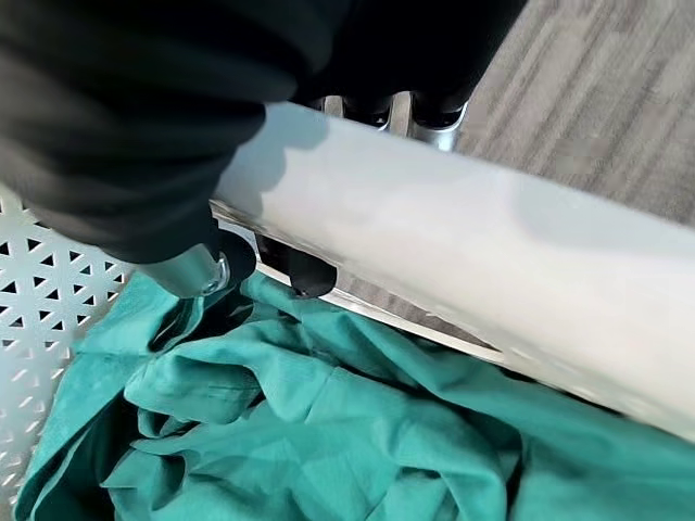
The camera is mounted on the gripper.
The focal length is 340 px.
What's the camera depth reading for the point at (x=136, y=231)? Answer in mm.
61
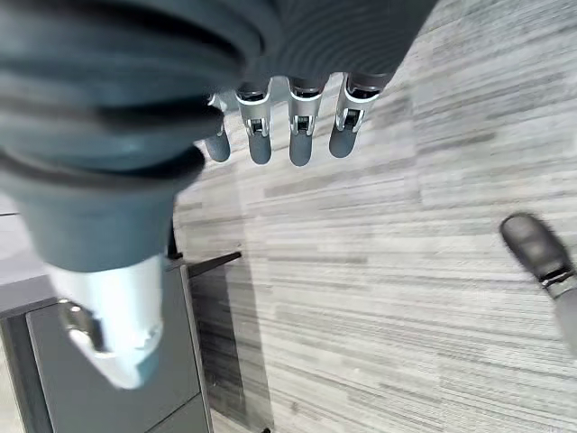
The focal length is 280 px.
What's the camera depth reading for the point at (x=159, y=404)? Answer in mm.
643
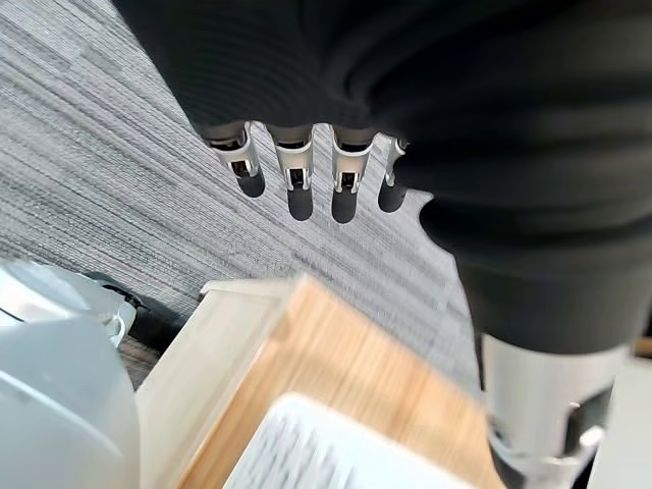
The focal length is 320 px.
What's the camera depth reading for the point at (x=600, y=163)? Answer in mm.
46
